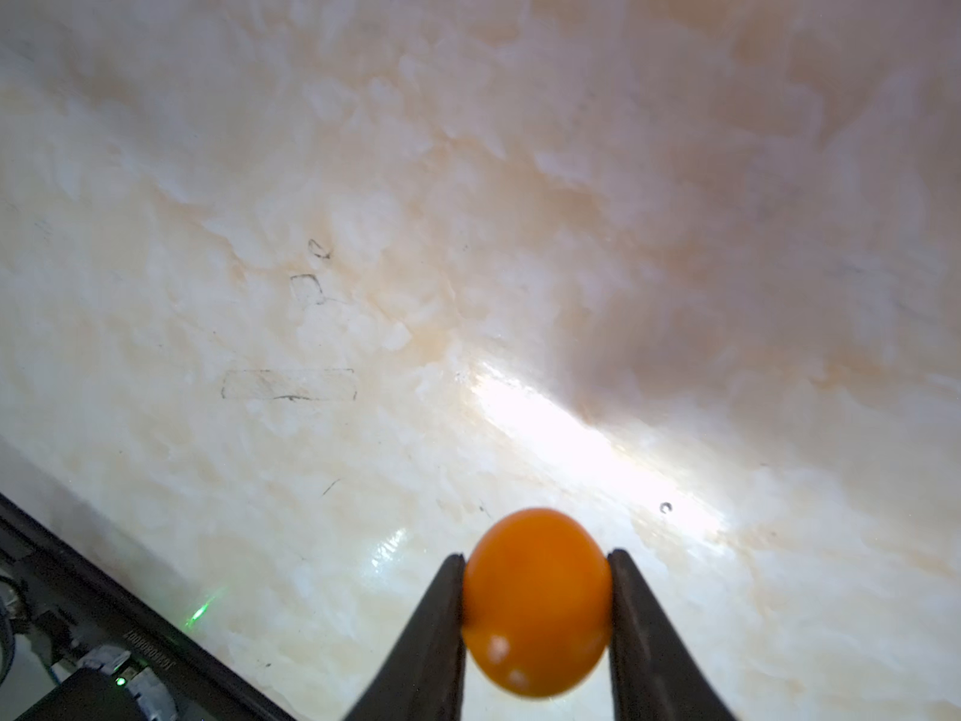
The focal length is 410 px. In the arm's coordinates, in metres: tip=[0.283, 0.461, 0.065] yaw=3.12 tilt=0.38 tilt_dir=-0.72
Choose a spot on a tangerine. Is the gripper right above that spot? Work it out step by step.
Tangerine: pixel (539, 629)
Going straight down, the gripper lands at: (534, 575)
Offset right in the picture ≈ 0.007 m
Offset up in the picture ≈ 0.006 m (as if seen from straight overhead; perspective puts the point's pixel below the landing spot)
Picture right, in the arm's axes = (cos(yaw), sin(yaw)) = (cos(3.12), sin(3.12)) = (-1.000, 0.022)
Picture up, in the arm's axes = (-sin(yaw), cos(yaw)) = (-0.022, -1.000)
Move = offset right · picture right + offset up · picture up = 0.007 · (-1.000, 0.022) + 0.006 · (-0.022, -1.000) = (-0.007, -0.006) m
Goal = tip + move = (0.283, 0.461) + (-0.007, -0.006) = (0.276, 0.455) m
Distance to move = √((-0.007)² + (-0.006)²) = 0.009 m
Lined up (within 0.02 m)? 0.009 < 0.02, so yes
